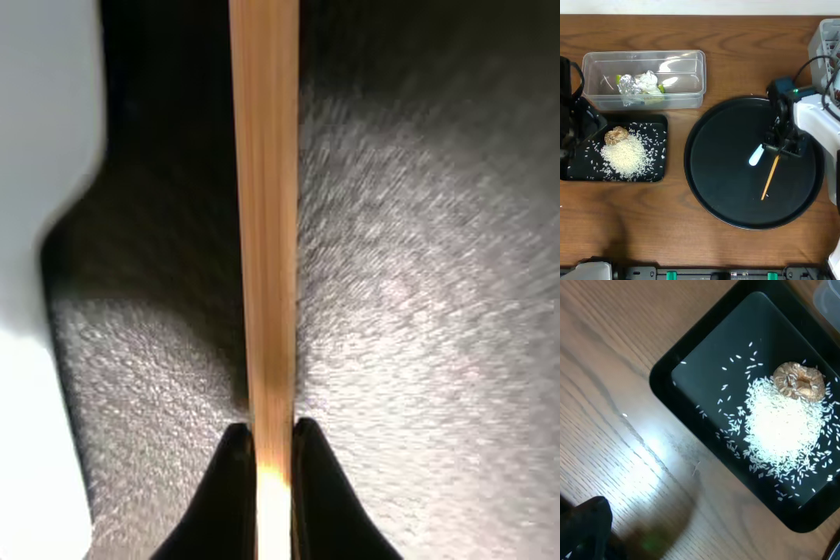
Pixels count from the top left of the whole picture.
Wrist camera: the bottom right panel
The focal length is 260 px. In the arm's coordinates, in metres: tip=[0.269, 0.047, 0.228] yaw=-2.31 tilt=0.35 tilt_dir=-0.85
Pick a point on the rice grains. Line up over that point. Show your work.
Rice grains: pixel (782, 425)
Where the gripper would land: (724, 424)
Gap right in the image ≈ 0.074 m
Gap up in the image ≈ 0.000 m
Image right, in the arm's axes = (cos(yaw), sin(yaw)) = (cos(-2.31), sin(-2.31)) = (-0.674, -0.739)
Image up, in the arm's axes = (-sin(yaw), cos(yaw)) = (0.739, -0.674)
Move = gap right · image right + gap up · image up = 0.074 · (-0.674, -0.739) + 0.000 · (0.739, -0.674) = (-0.050, -0.055) m
New position = tip + move = (0.269, 0.047) + (-0.050, -0.055) = (0.219, -0.008) m
Distance to move = √((-0.050)² + (-0.055)²) = 0.074 m
Lined up already (within 0.02 m)? 0.074 ≥ 0.02, so no
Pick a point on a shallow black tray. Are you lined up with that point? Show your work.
Shallow black tray: pixel (667, 378)
Where the gripper would land: (724, 424)
Gap right in the image ≈ -0.070 m
Gap up in the image ≈ 0.058 m
Image right, in the arm's axes = (cos(yaw), sin(yaw)) = (cos(-2.31), sin(-2.31)) = (-0.674, -0.739)
Image up, in the arm's axes = (-sin(yaw), cos(yaw)) = (0.739, -0.674)
Move = gap right · image right + gap up · image up = -0.070 · (-0.674, -0.739) + 0.058 · (0.739, -0.674) = (0.090, 0.013) m
New position = tip + move = (0.269, 0.047) + (0.090, 0.013) = (0.359, 0.060) m
Distance to move = √(0.090² + 0.013²) = 0.091 m
Lined up (within 0.02 m)? 0.091 ≥ 0.02, so no
